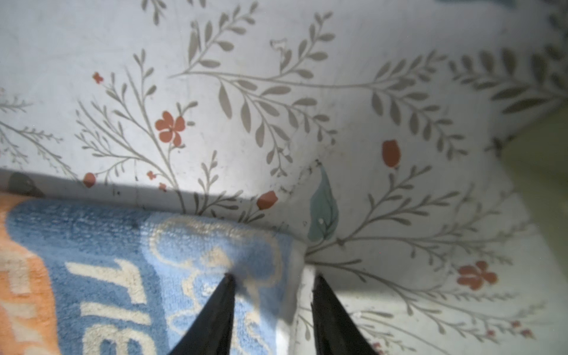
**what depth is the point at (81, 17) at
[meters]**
0.072 meters.

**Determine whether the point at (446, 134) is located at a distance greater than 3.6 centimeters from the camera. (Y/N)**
Y.

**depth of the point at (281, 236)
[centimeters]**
8.6 centimeters.

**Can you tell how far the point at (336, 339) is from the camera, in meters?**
0.063 meters.

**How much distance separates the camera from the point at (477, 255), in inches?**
3.1 inches.

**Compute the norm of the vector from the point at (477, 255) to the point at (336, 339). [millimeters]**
66 millimeters.

